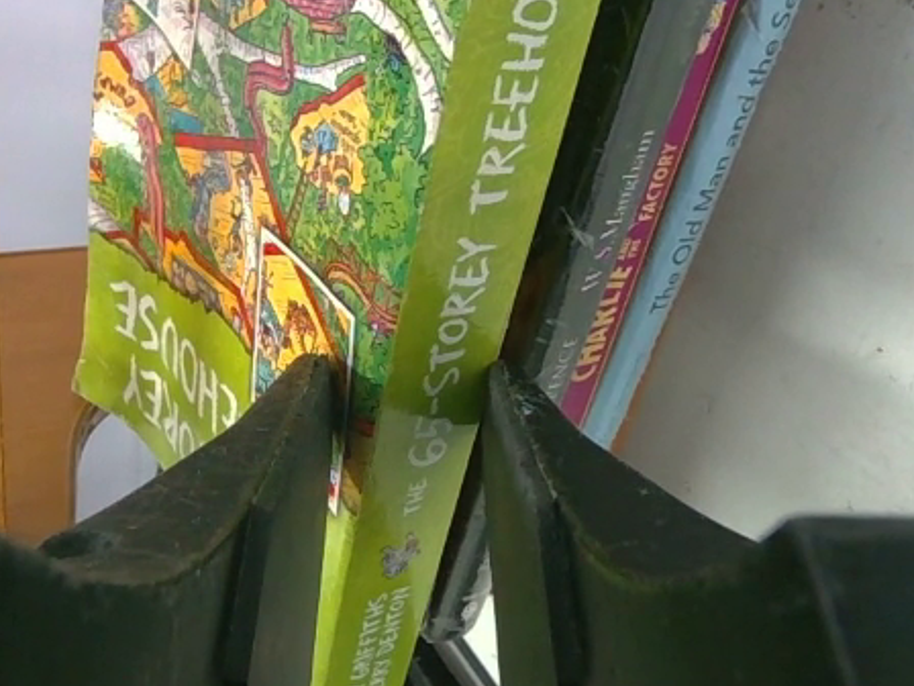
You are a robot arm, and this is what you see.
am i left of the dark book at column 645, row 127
Yes.
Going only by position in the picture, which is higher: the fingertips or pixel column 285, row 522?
The fingertips.
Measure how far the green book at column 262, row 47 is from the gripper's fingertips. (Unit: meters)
0.063 meters.
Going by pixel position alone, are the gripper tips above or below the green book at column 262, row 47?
Below.
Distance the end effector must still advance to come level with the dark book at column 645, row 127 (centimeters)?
3.0 centimeters.
